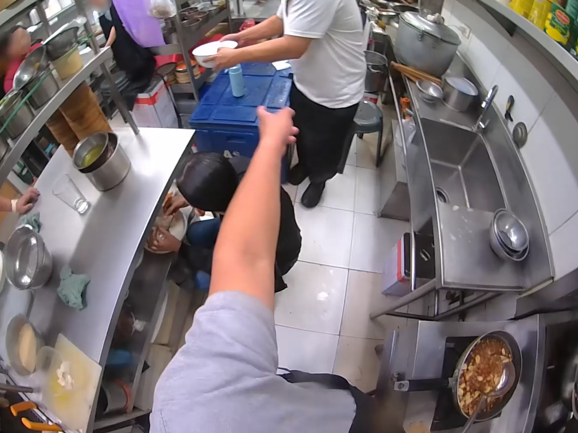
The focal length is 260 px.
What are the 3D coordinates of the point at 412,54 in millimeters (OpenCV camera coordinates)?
(703, -889, 1142)

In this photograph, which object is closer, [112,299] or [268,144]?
[268,144]

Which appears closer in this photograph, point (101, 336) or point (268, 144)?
point (268, 144)

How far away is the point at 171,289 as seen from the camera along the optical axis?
1.168 meters

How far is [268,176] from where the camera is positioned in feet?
1.425

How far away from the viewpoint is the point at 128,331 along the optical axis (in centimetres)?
78.1

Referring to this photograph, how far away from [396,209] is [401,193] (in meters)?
0.147

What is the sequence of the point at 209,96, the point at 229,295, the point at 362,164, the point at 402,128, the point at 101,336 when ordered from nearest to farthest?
the point at 229,295 < the point at 101,336 < the point at 402,128 < the point at 209,96 < the point at 362,164

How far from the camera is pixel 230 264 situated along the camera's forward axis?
0.326m

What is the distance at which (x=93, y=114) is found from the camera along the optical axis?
743mm

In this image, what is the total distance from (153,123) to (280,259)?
4.319 feet

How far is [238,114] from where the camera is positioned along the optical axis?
1501 mm

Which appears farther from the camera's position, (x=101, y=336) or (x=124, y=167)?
(x=124, y=167)

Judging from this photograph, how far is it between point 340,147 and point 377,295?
90.9 cm

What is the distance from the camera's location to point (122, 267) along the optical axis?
67.0 centimetres

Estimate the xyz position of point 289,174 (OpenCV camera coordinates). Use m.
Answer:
(0.005, -0.297, 1.858)

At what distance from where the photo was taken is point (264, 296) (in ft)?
1.041

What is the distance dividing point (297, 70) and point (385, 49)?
1318mm

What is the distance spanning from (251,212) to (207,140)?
1398mm

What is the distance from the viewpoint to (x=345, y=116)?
1157 mm

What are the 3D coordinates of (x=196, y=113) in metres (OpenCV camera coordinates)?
(-0.558, -0.626, 1.449)

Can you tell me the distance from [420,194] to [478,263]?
40.1 cm

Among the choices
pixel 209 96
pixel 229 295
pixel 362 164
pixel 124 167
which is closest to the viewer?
pixel 229 295
